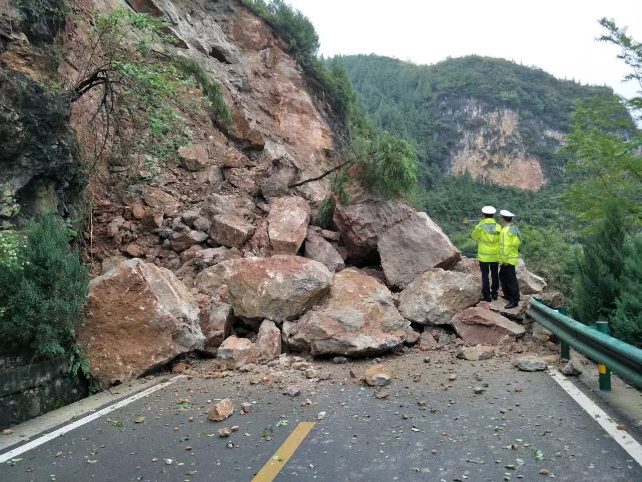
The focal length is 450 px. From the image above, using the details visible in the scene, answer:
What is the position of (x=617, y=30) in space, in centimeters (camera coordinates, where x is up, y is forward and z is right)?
(520, 1127, 734)

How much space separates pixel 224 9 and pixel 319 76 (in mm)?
5235

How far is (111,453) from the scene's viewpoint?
338cm

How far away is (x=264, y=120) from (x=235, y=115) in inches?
157

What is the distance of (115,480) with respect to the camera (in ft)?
9.61

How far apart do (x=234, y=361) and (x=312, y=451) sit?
8.98ft

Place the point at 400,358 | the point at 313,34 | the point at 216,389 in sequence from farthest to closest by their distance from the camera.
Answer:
the point at 313,34 > the point at 400,358 > the point at 216,389

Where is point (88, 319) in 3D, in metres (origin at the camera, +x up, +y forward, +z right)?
(-0.93, 5.41, -2.76)

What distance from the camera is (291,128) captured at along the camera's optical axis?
18.3 m

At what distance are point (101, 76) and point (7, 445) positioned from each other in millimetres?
6227

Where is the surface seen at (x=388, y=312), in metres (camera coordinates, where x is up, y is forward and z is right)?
(-1.05, 6.66, 0.99)

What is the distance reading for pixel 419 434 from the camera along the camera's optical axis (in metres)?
3.45

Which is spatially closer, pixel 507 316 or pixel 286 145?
pixel 507 316

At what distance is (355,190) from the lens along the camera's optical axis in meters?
9.50

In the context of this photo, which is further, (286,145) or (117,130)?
(286,145)

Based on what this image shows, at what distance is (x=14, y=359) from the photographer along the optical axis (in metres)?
4.48

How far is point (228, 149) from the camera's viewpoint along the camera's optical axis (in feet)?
39.0

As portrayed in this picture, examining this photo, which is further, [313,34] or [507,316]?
[313,34]

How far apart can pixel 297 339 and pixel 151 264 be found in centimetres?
232

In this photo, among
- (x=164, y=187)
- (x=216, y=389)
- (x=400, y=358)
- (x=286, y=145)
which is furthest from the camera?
(x=286, y=145)

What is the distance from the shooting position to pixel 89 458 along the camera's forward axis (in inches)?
130

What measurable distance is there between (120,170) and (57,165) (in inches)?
132

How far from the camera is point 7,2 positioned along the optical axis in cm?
686
